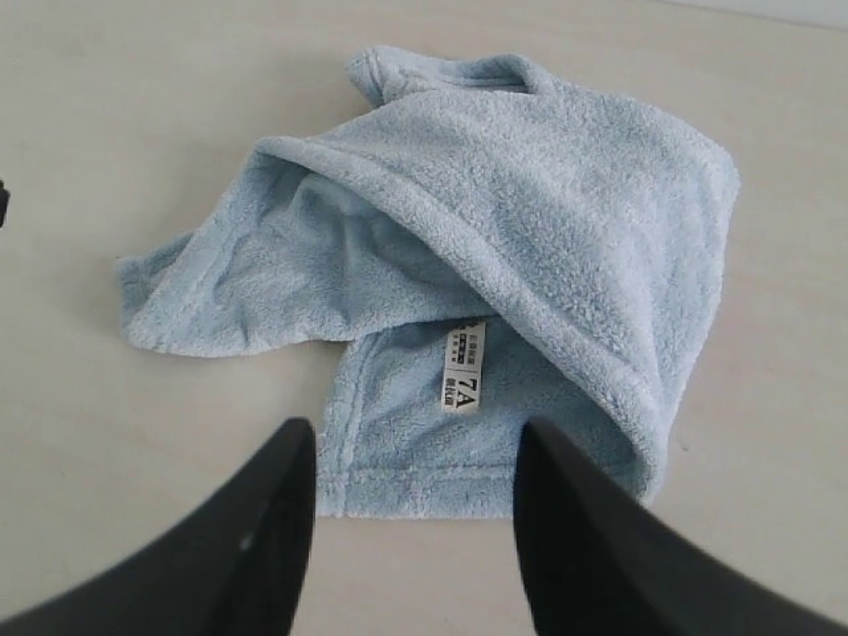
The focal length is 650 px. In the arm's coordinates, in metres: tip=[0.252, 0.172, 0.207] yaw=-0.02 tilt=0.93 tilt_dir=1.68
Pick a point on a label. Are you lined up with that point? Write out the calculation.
Label: pixel (467, 341)
Going straight down, the gripper lands at: (483, 611)
Gap right in the image: about -0.003 m
Gap up in the image: about 0.133 m
Image right, in the arm's axes = (cos(yaw), sin(yaw)) = (cos(-0.02), sin(-0.02)) = (1.000, -0.020)
Image up, in the arm's axes = (-sin(yaw), cos(yaw)) = (0.020, 1.000)
Move = gap right * image right + gap up * image up = -0.003 * (1.000, -0.020) + 0.133 * (0.020, 1.000) = (0.000, 0.133) m
Goal = tip + move = (0.252, 0.172) + (0.000, 0.133) = (0.252, 0.305) m
Distance to move = sqrt(0.000^2 + 0.133^2) = 0.133 m
Lined up (within 0.02 m)? 0.133 >= 0.02, so no
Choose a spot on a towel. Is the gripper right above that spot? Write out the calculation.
Towel: pixel (508, 235)
Going straight down, the gripper lands at: (483, 611)
Gap right in the image: about 0.023 m
Gap up in the image: about 0.169 m
Image right, in the arm's axes = (cos(yaw), sin(yaw)) = (cos(-0.02), sin(-0.02)) = (1.000, -0.020)
Image up, in the arm's axes = (-sin(yaw), cos(yaw)) = (0.020, 1.000)
Move = gap right * image right + gap up * image up = 0.023 * (1.000, -0.020) + 0.169 * (0.020, 1.000) = (0.026, 0.169) m
Goal = tip + move = (0.252, 0.172) + (0.026, 0.169) = (0.278, 0.341) m
Distance to move = sqrt(0.026^2 + 0.169^2) = 0.171 m
Lined up (within 0.02 m)? 0.171 >= 0.02, so no
